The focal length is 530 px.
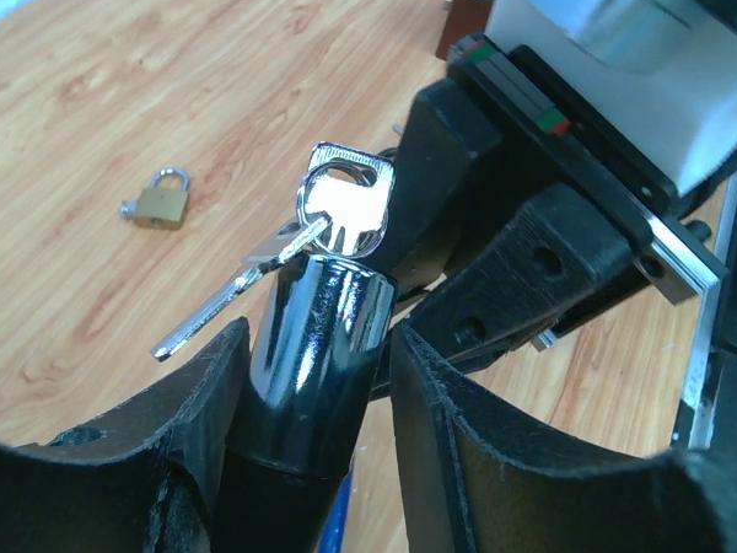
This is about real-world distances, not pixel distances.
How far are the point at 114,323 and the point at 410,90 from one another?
334 mm

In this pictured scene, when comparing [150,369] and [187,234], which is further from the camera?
[187,234]

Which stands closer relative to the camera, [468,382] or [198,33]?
[468,382]

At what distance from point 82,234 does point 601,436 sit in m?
0.384

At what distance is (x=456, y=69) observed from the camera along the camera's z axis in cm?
12.3

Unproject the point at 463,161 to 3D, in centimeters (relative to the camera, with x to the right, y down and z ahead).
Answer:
(2.1, -2.5, 11.9)

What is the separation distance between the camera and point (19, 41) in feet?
1.666

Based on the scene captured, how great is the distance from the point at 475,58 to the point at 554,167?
0.031 m

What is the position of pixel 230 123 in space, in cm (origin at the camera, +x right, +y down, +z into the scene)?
(-12.3, -13.5, 46.2)

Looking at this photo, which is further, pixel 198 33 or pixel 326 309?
pixel 198 33

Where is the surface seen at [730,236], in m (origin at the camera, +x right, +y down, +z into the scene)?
(0.276, -0.031, 0.425)

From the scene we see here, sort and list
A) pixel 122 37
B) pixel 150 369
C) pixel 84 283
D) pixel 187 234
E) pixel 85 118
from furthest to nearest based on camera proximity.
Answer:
pixel 122 37 > pixel 85 118 > pixel 187 234 > pixel 84 283 > pixel 150 369

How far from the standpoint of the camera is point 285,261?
124mm

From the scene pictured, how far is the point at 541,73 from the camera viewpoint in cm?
12.1

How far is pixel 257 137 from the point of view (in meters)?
0.455

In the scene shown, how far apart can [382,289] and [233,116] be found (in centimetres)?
39.1

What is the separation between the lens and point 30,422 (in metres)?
0.309

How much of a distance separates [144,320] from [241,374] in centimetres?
25.6

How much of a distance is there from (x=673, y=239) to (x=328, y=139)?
14.70 inches

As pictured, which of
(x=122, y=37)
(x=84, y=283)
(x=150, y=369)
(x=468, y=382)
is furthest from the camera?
(x=122, y=37)

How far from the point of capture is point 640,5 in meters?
0.079

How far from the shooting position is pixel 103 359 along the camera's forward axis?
13.18 inches

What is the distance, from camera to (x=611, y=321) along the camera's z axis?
0.380 m
